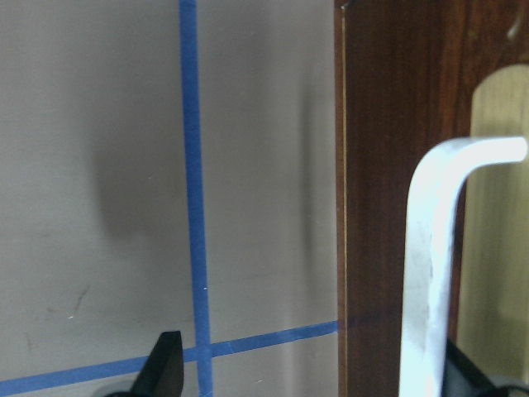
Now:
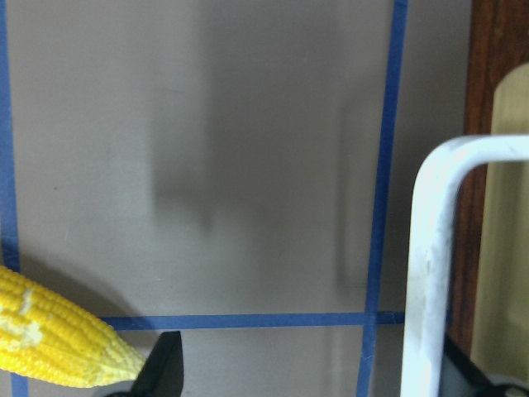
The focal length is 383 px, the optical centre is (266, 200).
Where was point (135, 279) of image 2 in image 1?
out of view
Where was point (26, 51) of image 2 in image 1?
out of view
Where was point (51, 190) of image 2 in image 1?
out of view
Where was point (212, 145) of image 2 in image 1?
out of view
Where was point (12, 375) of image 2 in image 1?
out of view
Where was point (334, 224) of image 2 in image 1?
[144, 256]
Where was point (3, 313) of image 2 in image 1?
out of view
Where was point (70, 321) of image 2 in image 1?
out of view
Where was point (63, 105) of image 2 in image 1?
out of view
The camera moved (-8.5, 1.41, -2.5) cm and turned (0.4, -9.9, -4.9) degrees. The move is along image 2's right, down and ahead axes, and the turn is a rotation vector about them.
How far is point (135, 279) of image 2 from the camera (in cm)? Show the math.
In image 1: out of view, so can't triangulate
Depth by eye ~ 25.7 cm
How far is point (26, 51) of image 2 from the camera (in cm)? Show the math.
In image 1: out of view, so can't triangulate
Depth by eye ~ 22.2 cm
